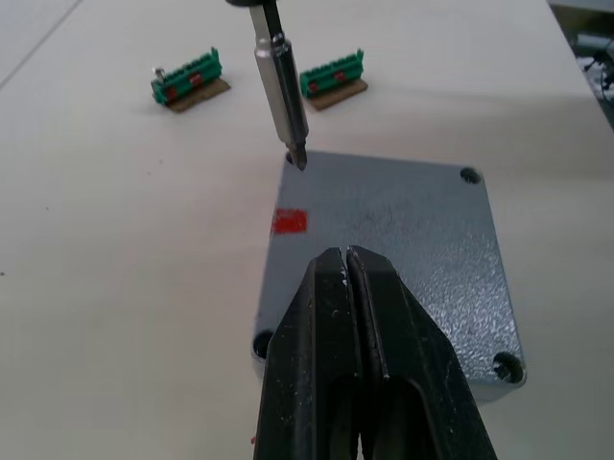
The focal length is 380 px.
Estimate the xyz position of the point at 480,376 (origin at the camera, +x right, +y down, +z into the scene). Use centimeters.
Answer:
(4.2, 3.6, 9.0)

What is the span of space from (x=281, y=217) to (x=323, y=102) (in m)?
0.129

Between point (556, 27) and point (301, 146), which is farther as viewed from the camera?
point (556, 27)

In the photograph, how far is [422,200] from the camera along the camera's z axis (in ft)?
0.406

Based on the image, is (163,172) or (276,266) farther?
(163,172)

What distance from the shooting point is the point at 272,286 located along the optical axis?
0.096 metres

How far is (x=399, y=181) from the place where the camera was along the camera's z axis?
0.128m

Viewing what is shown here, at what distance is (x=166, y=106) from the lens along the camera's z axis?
0.213 m

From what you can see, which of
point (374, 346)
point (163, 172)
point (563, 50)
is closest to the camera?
point (374, 346)

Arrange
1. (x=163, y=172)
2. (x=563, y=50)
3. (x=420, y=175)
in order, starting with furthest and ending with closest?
(x=563, y=50) → (x=163, y=172) → (x=420, y=175)

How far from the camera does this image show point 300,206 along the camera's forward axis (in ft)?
0.376

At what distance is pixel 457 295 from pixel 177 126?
0.551 feet

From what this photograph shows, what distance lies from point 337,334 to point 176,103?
19.2cm

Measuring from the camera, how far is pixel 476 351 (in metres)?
0.094

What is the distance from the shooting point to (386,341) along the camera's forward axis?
5.9cm

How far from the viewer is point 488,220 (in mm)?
119

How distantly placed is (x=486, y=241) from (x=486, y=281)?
0.045ft

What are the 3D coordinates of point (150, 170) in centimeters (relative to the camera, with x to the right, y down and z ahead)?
(-7.6, -2.9, 18.4)

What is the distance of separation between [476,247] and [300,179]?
58 millimetres

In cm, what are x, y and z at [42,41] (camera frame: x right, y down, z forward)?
(-16.8, -12.0, 24.0)

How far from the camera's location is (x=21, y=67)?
224 millimetres

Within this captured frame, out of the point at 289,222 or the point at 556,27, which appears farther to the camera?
the point at 556,27
